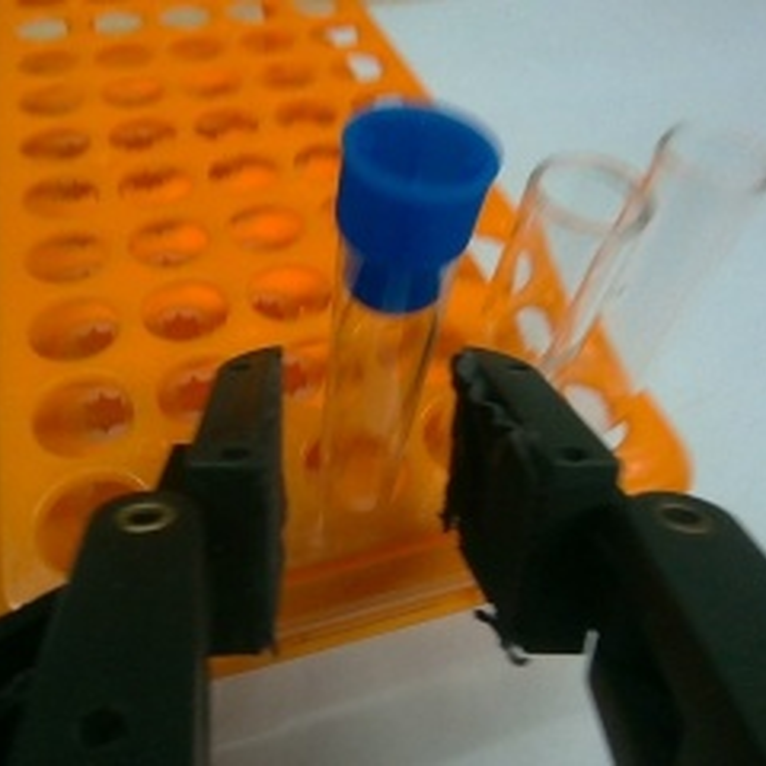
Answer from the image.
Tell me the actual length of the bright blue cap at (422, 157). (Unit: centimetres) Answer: The estimated length of the bright blue cap at (422, 157) is 2.2 cm.
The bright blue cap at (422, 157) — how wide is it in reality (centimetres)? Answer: The width across the bright blue cap at (422, 157) works out to 1.4 cm.
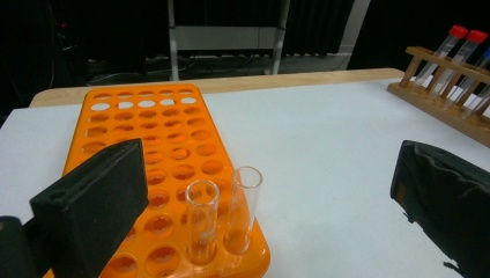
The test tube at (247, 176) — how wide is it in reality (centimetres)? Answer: The width across the test tube at (247, 176) works out to 1.4 cm.
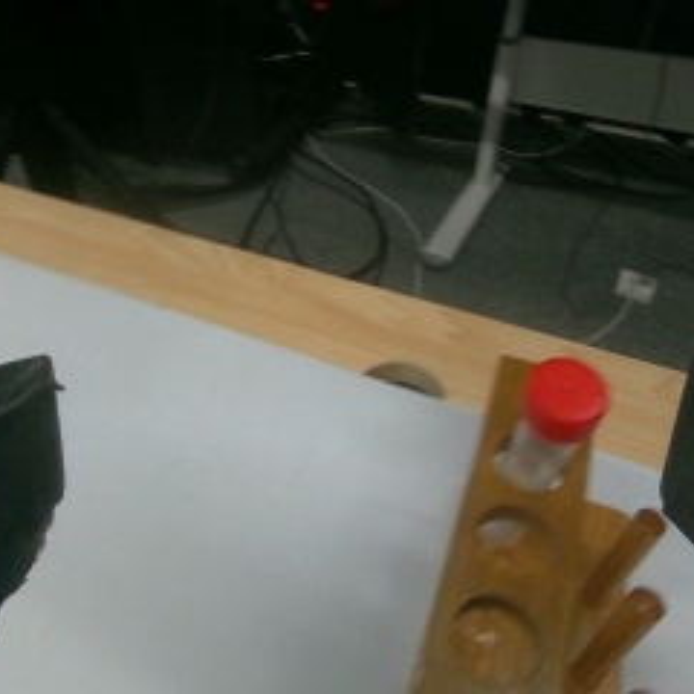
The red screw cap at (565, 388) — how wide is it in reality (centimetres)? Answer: The width across the red screw cap at (565, 388) works out to 2.0 cm.
